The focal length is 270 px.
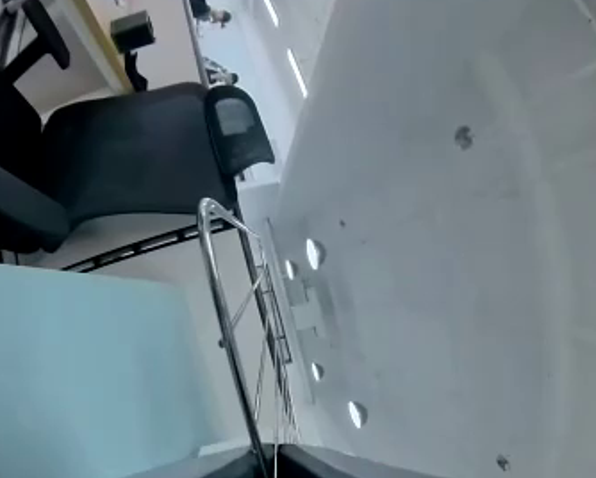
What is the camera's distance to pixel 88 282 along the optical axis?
1.019 feet

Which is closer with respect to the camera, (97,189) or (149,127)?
(97,189)

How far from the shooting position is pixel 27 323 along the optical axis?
0.175 metres

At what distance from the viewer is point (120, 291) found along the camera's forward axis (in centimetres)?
40.2

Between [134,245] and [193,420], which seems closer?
[193,420]

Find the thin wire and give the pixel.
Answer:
(234,329)

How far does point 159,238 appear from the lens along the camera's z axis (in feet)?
2.836

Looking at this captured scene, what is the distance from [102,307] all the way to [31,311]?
0.488 feet

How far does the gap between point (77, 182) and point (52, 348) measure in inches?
24.46

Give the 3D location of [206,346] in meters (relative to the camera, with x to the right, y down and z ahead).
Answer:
(-0.308, 0.352, 0.811)

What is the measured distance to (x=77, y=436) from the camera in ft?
0.566

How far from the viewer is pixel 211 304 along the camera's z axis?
0.844 metres

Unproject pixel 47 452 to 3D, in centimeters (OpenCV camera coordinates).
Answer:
(-22.0, 17.0, 12.6)

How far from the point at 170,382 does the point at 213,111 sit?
802mm

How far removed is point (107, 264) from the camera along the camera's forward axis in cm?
83.3

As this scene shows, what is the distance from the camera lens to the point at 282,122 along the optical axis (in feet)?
17.821

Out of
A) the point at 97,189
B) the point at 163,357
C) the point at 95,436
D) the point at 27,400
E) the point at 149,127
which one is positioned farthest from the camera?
the point at 149,127

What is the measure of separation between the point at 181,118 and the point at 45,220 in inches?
21.54
